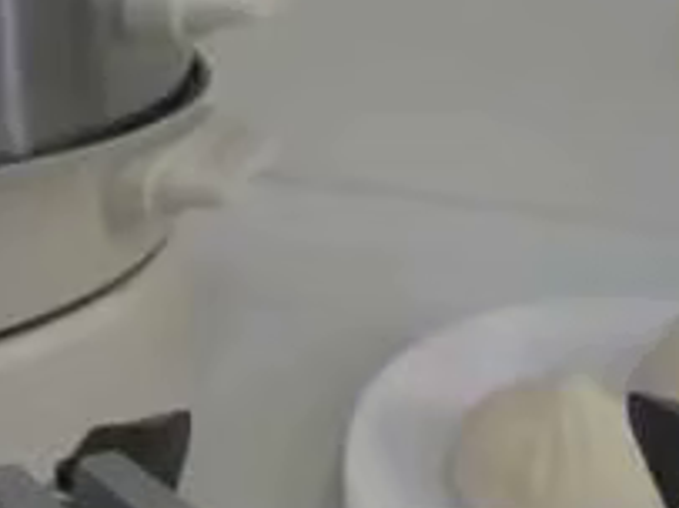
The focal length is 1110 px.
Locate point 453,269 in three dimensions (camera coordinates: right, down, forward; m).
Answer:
(0.066, 0.008, 0.641)

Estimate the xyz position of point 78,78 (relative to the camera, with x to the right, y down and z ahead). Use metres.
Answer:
(-0.080, -0.054, 0.338)

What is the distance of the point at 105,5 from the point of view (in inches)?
13.44

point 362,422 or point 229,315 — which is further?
point 229,315

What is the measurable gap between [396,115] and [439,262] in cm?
12.9

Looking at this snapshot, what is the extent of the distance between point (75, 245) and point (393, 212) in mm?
387

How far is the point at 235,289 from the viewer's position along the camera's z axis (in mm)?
604

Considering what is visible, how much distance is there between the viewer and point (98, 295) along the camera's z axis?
378 millimetres

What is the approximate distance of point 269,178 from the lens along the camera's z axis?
0.77 metres

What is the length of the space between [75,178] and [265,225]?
34.7cm

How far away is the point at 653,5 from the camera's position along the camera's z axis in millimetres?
671

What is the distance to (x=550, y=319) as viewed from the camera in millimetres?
531

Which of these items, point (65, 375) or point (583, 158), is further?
point (583, 158)

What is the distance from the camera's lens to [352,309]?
0.59 m

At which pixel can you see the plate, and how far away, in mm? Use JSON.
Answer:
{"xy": [413, 442], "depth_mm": 441}

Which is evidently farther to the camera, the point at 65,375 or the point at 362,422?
the point at 362,422

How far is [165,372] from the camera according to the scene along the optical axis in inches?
16.74

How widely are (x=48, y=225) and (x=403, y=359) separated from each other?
0.20 metres
